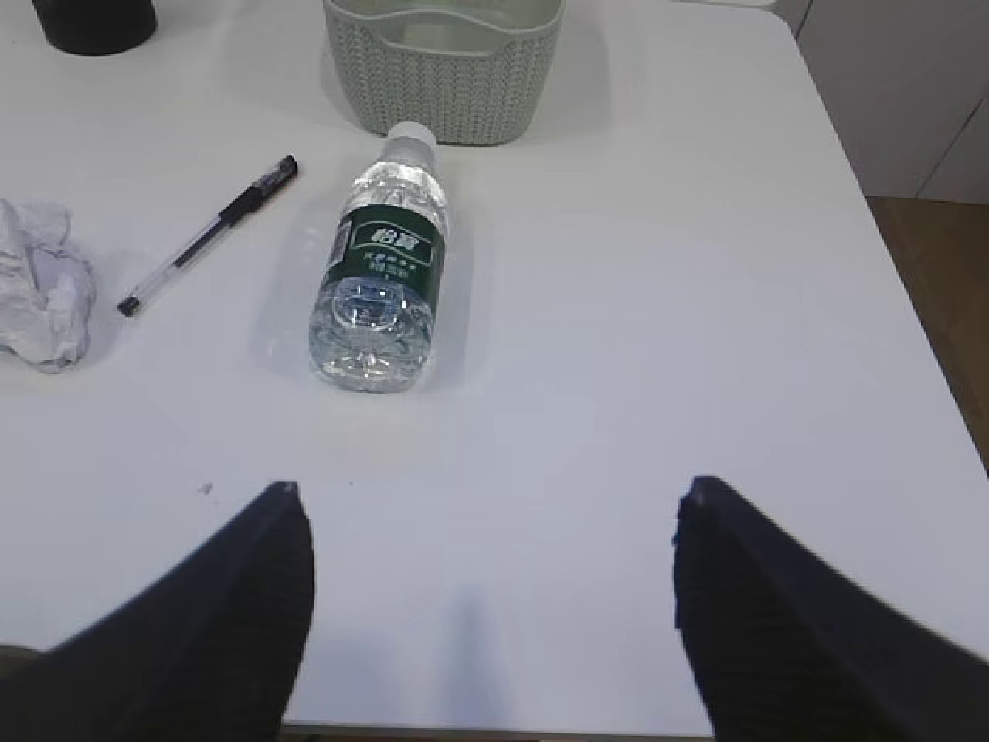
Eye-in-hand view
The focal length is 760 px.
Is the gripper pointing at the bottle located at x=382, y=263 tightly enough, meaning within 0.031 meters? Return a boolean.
False

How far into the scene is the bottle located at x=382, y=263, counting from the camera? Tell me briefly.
About 0.372 meters from the camera.

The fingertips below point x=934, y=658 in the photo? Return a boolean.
False.

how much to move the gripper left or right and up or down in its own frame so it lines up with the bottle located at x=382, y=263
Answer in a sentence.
Go 0.048 meters to the left and 0.046 meters down.

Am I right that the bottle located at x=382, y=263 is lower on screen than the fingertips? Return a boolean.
False.

